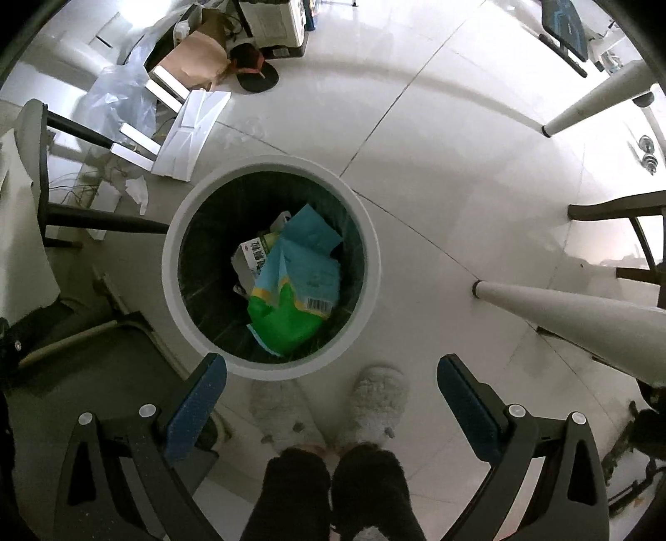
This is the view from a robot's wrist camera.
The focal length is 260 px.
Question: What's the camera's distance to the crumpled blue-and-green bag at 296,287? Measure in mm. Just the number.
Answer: 269

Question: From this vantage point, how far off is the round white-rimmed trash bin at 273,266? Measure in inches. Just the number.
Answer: 10.7

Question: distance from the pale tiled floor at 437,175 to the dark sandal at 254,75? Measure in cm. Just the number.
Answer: 51.5

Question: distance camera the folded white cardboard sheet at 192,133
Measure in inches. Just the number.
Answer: 19.4

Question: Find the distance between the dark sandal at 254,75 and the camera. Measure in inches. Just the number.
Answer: 18.8

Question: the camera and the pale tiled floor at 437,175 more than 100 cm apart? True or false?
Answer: false

